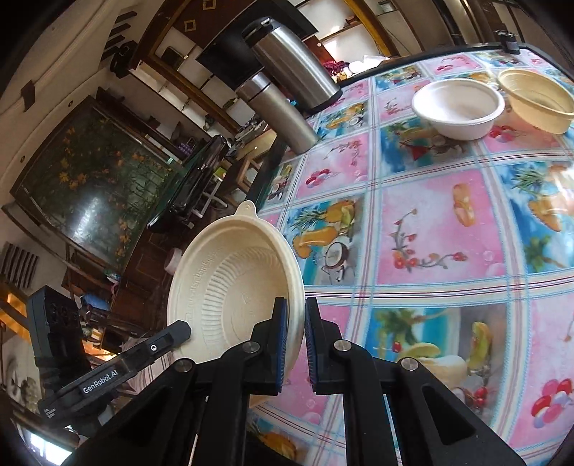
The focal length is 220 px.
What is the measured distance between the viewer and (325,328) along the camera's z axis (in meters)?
0.093

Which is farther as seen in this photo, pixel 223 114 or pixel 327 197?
pixel 223 114

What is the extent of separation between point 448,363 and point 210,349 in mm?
200

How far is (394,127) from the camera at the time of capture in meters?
0.284

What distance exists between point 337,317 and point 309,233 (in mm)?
123

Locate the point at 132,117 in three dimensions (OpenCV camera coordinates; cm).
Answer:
(-244.1, -197.5, 224.3)

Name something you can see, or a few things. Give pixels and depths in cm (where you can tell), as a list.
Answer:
- cream bowl (538, 96)
- fruit-patterned tablecloth (431, 232): 18.1 cm
- white bowl (459, 108): 20.1 cm

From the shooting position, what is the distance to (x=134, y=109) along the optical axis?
7.602 ft

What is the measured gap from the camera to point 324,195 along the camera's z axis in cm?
31.1

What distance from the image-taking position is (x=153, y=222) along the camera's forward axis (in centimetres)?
174.9

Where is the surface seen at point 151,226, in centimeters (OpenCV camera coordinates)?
(-134.5, -20.0, 179.4)

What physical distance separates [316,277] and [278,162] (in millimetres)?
324

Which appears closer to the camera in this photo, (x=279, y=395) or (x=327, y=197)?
(x=279, y=395)

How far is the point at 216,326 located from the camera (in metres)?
0.190

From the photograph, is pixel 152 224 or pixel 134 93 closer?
pixel 152 224

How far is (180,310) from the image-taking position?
0.611 ft

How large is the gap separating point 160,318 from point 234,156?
1.487m

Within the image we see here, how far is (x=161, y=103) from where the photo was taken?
2271 mm
